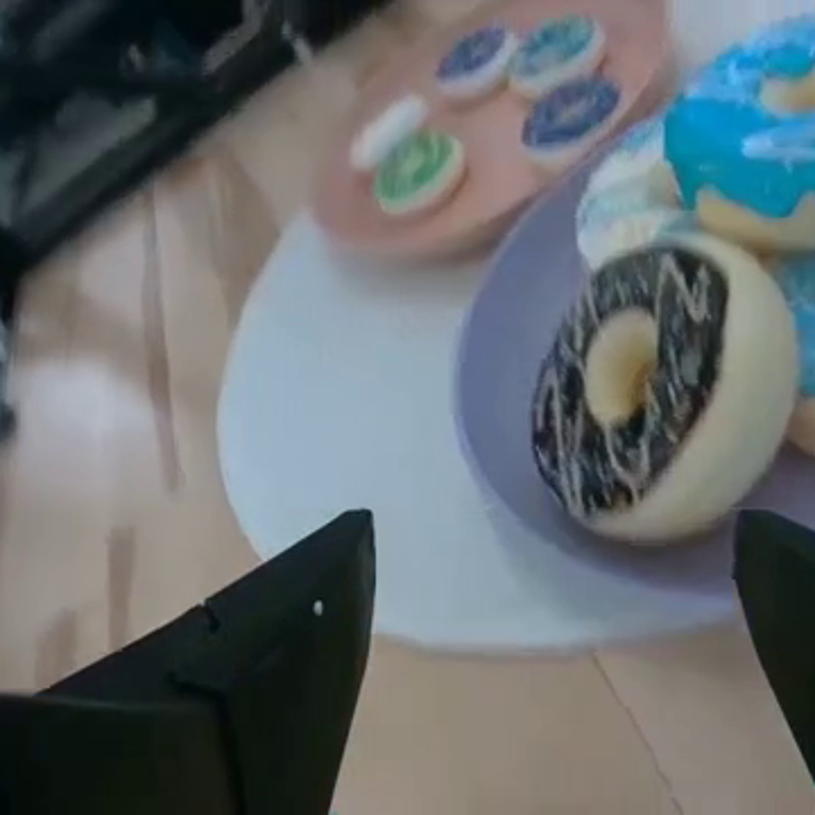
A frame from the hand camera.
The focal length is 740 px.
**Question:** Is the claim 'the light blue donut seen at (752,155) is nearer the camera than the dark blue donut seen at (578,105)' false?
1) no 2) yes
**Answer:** 1

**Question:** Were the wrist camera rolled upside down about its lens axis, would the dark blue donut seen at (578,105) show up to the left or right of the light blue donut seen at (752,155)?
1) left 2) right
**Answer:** 2

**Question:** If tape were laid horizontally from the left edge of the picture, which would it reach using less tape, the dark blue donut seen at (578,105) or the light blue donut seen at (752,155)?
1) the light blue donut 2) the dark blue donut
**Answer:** 2

